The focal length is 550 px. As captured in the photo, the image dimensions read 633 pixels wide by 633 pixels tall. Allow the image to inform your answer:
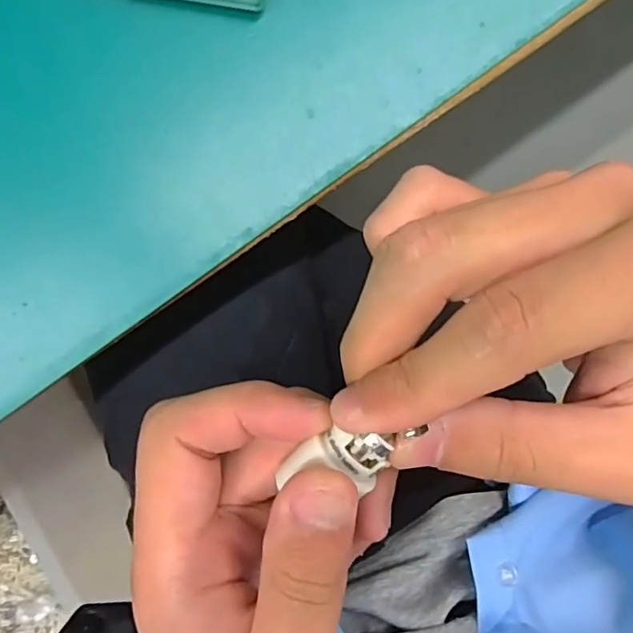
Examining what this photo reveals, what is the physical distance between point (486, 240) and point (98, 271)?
0.365 metres

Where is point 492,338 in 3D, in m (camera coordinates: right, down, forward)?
(0.035, 0.005, 0.109)

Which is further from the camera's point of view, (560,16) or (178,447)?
(560,16)

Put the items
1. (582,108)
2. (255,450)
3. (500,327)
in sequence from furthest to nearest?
(582,108), (255,450), (500,327)

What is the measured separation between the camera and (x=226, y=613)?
13.1cm

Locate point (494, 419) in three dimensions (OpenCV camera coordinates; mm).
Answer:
(43, 25, 130)

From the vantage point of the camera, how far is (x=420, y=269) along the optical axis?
12.1cm

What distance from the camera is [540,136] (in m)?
1.086

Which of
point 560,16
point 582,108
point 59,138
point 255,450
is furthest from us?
point 582,108

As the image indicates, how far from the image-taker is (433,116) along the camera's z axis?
0.203m

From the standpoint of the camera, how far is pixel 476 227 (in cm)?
12.2

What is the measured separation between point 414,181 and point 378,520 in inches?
3.77

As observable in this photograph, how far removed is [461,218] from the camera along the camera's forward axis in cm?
12.3

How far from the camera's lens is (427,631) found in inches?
10.78

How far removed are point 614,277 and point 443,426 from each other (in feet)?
0.162

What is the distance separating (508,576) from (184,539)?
214 millimetres

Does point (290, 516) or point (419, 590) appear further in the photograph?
point (419, 590)

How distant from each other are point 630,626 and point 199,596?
0.821ft

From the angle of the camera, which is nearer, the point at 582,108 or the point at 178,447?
the point at 178,447

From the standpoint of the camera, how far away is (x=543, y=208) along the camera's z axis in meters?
0.125

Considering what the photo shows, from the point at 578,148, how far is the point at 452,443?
44.03 inches

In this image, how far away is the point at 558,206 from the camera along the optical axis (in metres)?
0.126

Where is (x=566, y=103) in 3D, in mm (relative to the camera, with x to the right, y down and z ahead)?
(468, -394, 1045)
